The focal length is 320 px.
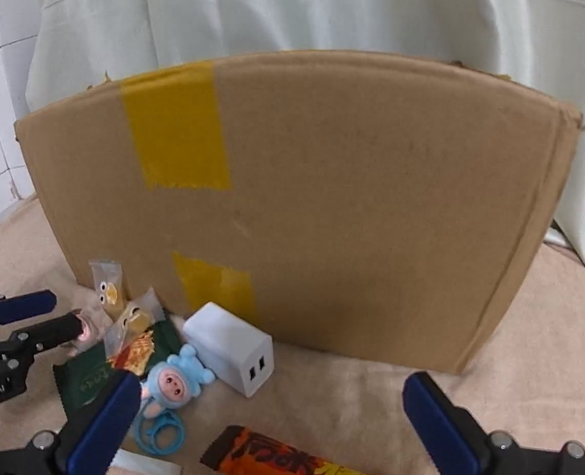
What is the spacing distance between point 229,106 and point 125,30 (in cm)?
34.8

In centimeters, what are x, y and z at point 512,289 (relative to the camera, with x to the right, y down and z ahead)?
(10.1, 2.0, 11.7)

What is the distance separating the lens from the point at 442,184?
10.3 cm

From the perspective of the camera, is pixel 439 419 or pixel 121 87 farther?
pixel 121 87

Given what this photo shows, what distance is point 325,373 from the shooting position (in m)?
0.170

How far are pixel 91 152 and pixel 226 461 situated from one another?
17.3 cm

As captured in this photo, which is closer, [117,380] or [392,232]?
[117,380]

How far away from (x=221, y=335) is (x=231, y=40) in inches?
13.11

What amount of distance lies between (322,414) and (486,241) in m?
0.120

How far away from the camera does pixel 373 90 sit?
0.092 meters

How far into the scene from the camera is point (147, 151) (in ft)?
0.434

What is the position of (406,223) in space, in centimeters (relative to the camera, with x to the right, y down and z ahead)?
(4.4, -0.6, 11.7)

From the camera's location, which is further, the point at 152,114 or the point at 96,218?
the point at 96,218

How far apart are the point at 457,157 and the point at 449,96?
0.022m

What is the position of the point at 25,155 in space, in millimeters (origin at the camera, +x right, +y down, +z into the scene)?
(-196, -71, 166)

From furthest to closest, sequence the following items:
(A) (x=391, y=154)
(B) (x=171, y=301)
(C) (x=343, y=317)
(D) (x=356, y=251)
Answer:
(B) (x=171, y=301)
(C) (x=343, y=317)
(D) (x=356, y=251)
(A) (x=391, y=154)

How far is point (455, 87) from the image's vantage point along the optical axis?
3.24 inches

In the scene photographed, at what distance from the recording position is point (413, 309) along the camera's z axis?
0.141 metres

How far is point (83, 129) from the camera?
5.30 inches

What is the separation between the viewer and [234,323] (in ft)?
0.529

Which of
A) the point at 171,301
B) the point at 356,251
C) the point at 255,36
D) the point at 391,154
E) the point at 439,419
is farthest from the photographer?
the point at 255,36

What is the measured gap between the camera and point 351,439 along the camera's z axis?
0.135m

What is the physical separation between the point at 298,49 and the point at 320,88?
274 mm
